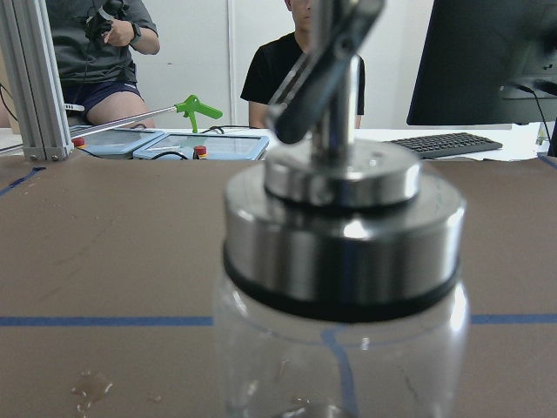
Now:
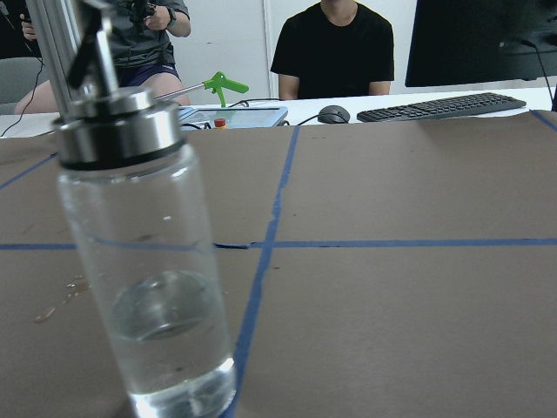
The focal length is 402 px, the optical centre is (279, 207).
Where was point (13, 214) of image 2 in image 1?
out of view
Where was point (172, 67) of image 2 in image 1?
[134, 86]
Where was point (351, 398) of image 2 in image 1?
out of view
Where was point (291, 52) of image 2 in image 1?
[264, 80]
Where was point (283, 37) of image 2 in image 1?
[255, 65]
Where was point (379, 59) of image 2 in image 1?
hidden
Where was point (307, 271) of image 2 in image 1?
[400, 362]
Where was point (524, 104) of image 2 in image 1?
[500, 145]
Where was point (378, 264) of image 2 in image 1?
[481, 350]
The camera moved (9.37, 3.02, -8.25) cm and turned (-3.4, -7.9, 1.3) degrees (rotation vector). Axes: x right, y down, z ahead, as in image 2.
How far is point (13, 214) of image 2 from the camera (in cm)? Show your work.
In image 1: out of view, so can't triangulate
Depth by eye ≈ 48.0 cm
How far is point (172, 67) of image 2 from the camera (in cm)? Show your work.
In image 1: (134, 86)
Lens distortion: small
Corrected for the turn = (134, 86) rotated by (3.4, 7.9, -1.3) degrees = (189, 67)
Disparity in x = 189 − 172 = 17 px
Pixels from centre = 189 − 279 = -90 px
Depth = (focal length × move right − pixels from centre × move ahead) ÷ disparity = (402 × 9.37 − (-90) × (-8.25)) ÷ 17 = (3766.74 − 742.5) ÷ 17 = 3024.24 ÷ 17 = 177.9 cm
